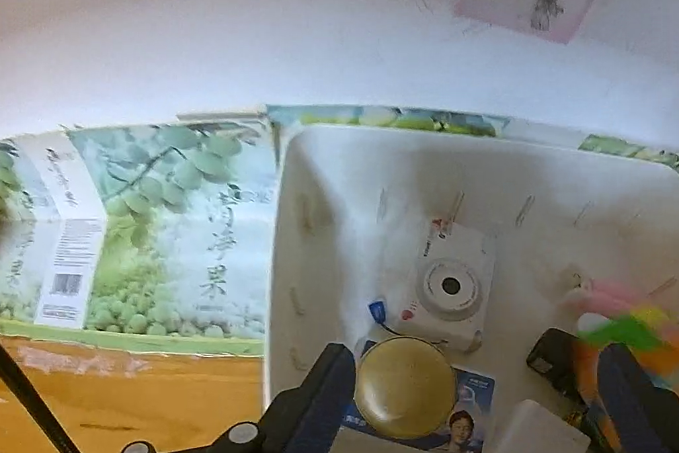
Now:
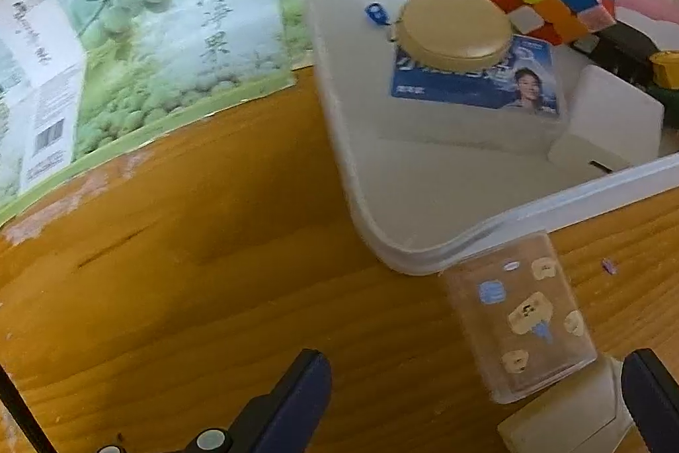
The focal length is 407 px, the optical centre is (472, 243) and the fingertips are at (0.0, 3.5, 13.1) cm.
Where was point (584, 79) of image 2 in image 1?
[510, 420]
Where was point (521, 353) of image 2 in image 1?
out of view
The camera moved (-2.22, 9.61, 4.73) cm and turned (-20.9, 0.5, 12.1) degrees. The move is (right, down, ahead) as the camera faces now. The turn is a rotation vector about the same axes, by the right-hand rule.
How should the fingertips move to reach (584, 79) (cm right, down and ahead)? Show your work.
In image 1: (510, 420)
Lens distortion: too large to triangulate
Depth ≈ 19.6 cm
Right of the camera ≈ 5.9 cm
Down from the camera ≈ -8.6 cm
Offset = (right, down, depth) - fingertips = (5.9, -8.6, 19.6) - (0.0, 3.5, 13.1) = (5.9, -12.1, 6.5) cm
Would closing now pinch that exact spot? no
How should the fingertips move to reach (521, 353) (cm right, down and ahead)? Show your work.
In image 1: out of view, so can't triangulate
Depth ≈ 15.2 cm
Right of the camera = (x - centre x) * depth / focal length = (521 - 472) * 15.2 / 407 = 1.8 cm
Down from the camera = (y - centre y) * depth / focal length = (353 - 243) * 15.2 / 407 = 4.1 cm
Offset = (right, down, depth) - fingertips = (1.8, 4.1, 15.2) - (0.0, 3.5, 13.1) = (1.8, 0.6, 2.1) cm
Would closing now pinch that exact spot? no
